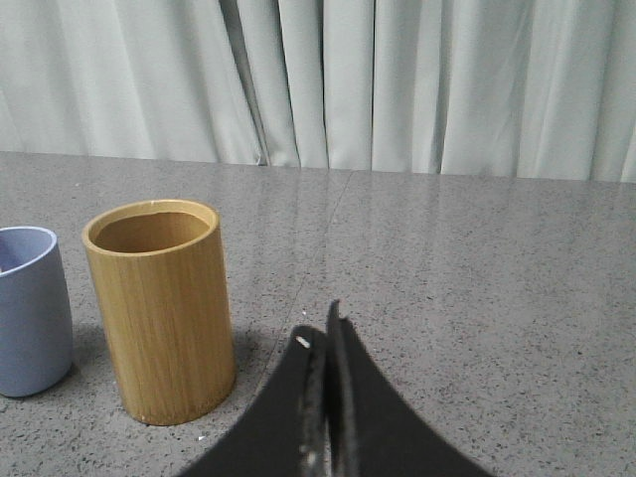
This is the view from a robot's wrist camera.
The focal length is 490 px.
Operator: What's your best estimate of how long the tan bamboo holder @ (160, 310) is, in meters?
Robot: 0.151 m
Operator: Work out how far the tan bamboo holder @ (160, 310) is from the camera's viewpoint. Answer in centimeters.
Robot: 29.1 cm
